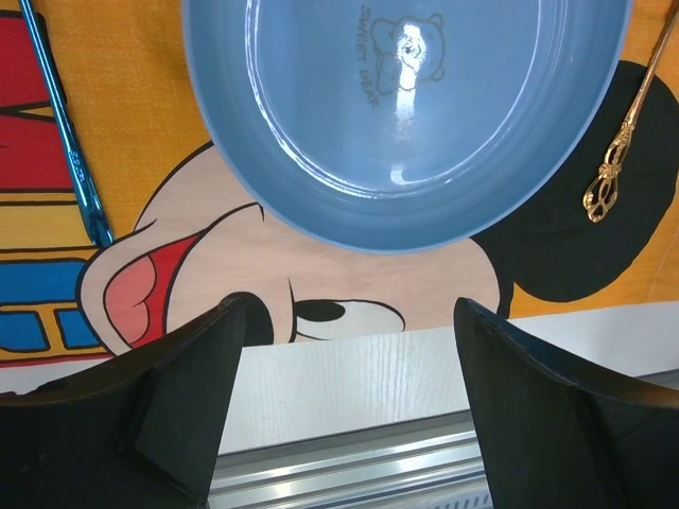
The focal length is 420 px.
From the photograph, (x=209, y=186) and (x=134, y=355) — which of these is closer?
(x=134, y=355)

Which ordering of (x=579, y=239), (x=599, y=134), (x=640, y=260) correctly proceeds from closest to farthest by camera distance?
(x=599, y=134) < (x=579, y=239) < (x=640, y=260)

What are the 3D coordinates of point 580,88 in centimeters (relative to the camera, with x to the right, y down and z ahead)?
(12.0, -8.5, 20.9)

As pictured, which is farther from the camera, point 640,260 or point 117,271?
point 640,260

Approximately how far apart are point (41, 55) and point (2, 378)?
0.607 ft

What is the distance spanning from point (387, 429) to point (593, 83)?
0.934 feet

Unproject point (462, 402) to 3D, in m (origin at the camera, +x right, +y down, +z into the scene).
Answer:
(0.098, 0.124, 0.346)

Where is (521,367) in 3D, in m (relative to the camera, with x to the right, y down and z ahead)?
(0.038, 0.024, 0.089)

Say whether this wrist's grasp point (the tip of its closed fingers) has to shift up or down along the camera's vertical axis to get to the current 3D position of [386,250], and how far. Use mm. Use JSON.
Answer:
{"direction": "up", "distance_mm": 22}

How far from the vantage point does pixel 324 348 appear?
0.926ft

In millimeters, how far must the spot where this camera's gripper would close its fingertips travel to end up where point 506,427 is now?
67

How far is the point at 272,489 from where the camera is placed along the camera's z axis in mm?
344

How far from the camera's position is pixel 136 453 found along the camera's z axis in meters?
0.07

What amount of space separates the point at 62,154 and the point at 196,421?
153mm

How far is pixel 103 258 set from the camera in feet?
0.71

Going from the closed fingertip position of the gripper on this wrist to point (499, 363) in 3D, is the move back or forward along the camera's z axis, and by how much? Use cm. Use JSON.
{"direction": "back", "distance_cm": 4.6}

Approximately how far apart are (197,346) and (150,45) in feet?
0.46

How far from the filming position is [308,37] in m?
0.18

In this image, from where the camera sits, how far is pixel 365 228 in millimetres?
225

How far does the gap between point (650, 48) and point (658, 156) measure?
70 millimetres

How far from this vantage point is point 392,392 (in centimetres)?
32.0

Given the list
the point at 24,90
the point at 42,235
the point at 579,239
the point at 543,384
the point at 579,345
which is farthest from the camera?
the point at 579,345

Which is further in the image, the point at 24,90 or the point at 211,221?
the point at 211,221

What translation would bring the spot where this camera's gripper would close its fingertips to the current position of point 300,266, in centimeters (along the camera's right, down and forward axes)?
(-2.7, -1.2, 9.4)

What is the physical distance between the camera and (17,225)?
0.656 feet

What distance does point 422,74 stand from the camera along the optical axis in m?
0.20

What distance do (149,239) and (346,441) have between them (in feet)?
0.75
